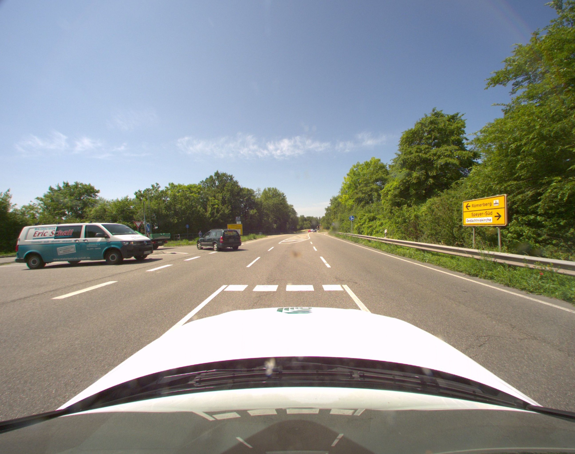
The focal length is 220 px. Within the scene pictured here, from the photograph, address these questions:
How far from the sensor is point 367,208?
2785 cm

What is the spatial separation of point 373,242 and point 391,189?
678 cm

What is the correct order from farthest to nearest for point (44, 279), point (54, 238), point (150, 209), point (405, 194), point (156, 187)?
point (156, 187)
point (150, 209)
point (405, 194)
point (54, 238)
point (44, 279)

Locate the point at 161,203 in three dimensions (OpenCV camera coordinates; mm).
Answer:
(-20986, -3528, 34678)

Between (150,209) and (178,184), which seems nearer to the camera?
(150,209)

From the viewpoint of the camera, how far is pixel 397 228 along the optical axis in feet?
54.4

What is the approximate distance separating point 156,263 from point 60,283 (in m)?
3.51

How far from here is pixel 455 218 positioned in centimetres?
1116

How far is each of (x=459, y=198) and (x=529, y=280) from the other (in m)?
8.73

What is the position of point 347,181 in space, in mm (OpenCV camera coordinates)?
(9468, -7294, 36057)

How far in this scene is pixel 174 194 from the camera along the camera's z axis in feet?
122

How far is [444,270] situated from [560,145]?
5.28 m

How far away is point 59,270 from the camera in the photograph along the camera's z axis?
28.6 feet

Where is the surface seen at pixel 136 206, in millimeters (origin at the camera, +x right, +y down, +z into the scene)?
(-23878, -2929, 33132)

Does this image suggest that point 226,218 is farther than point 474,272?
Yes

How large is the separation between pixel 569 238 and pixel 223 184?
166 feet

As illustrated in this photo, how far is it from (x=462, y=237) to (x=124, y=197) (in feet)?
133

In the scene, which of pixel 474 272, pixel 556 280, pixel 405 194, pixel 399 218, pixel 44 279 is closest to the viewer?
pixel 556 280

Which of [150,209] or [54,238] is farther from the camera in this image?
[150,209]

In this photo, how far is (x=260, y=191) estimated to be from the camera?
2629 inches

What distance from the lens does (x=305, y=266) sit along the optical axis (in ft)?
27.0

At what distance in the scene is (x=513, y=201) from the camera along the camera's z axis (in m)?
7.71

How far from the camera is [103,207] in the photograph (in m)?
30.7
